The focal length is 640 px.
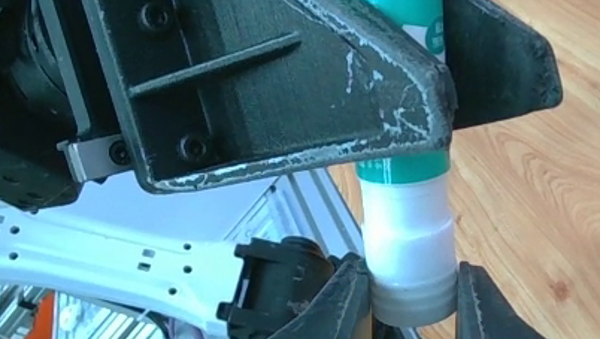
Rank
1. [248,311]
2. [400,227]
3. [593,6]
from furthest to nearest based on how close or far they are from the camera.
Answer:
[593,6]
[248,311]
[400,227]

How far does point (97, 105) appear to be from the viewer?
162mm

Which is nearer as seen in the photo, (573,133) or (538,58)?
(538,58)

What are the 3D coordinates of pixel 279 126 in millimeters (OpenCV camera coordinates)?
(-3, -9, 133)

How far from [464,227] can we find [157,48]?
43.6cm

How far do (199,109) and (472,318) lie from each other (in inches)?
3.27

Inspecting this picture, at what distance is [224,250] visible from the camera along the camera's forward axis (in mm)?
485

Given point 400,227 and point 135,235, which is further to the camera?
point 135,235

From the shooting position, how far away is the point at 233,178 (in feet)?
0.447

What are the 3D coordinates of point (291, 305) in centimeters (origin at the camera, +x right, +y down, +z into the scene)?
(-0.4, 9.8, 46.4)

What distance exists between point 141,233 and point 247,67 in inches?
14.80

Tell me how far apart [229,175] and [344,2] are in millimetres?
46

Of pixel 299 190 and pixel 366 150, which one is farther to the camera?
pixel 299 190

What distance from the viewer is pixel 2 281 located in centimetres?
48.0

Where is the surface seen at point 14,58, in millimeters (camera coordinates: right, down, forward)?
(-99, -39, 248)

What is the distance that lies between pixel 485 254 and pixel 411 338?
95mm

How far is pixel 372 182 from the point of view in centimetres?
12.6

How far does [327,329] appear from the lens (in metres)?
0.100

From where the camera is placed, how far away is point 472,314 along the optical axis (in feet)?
0.341

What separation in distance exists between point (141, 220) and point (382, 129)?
2.408 ft

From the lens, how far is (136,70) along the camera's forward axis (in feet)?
0.494

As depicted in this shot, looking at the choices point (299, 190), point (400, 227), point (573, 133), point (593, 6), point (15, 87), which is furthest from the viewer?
point (299, 190)

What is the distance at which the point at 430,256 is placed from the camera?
12.6 centimetres
